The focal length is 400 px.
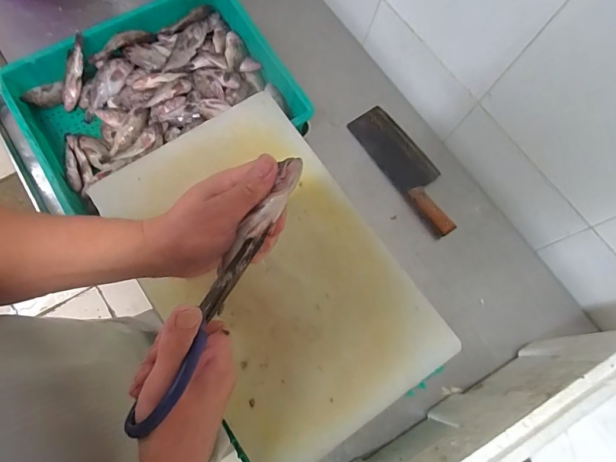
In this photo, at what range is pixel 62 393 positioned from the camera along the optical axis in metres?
0.307

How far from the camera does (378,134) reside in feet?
3.080

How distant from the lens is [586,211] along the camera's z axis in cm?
78.4

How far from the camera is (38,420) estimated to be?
0.264m

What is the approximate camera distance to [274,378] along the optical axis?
24.01 inches

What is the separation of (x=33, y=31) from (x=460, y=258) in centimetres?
112.1

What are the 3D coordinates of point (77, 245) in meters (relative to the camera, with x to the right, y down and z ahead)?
(-0.207, 0.013, 0.329)

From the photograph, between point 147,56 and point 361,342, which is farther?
point 147,56

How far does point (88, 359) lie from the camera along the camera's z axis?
39.4 centimetres

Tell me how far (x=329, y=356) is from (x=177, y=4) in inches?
30.80

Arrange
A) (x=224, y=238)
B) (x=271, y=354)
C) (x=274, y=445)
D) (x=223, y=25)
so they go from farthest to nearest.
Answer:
1. (x=223, y=25)
2. (x=271, y=354)
3. (x=274, y=445)
4. (x=224, y=238)

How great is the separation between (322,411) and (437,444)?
166 mm

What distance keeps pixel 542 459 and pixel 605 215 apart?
0.445 meters

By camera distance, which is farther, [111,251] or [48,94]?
[48,94]

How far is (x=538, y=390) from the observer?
1.897 ft

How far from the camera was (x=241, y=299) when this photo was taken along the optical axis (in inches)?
25.62

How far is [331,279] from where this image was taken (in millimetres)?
677

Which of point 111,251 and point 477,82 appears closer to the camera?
point 111,251

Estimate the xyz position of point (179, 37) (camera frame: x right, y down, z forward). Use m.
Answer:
(-0.284, -0.415, 0.865)

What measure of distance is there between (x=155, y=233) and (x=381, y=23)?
0.831 m

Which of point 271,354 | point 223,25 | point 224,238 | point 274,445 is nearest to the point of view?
point 224,238

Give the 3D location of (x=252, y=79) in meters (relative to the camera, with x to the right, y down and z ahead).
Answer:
(-0.125, -0.319, 0.867)

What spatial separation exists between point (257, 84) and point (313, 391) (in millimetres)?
630
